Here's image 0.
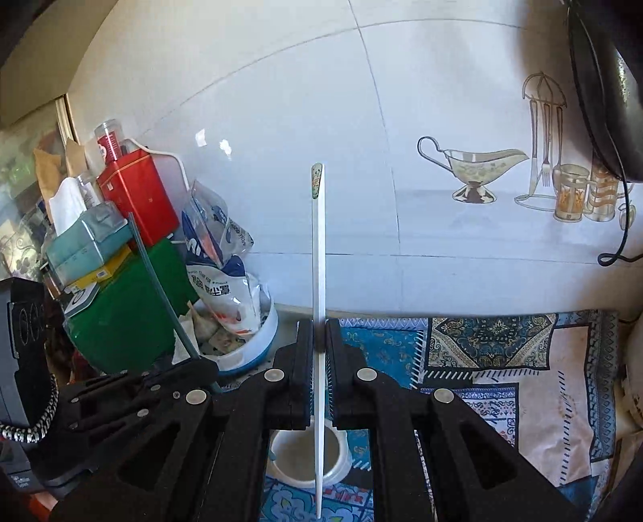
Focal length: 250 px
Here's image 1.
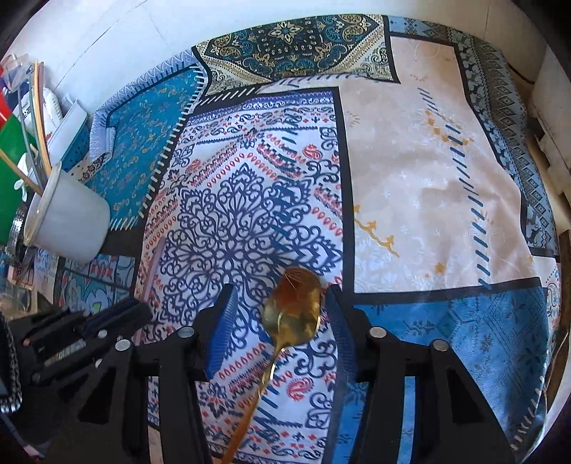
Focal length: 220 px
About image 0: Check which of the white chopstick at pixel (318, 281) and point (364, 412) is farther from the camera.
white chopstick at pixel (318, 281)
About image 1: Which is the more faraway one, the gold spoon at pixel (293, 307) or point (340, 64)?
point (340, 64)
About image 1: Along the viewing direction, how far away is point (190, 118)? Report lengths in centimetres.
21.9
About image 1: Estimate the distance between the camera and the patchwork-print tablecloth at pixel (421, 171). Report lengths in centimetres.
13.4
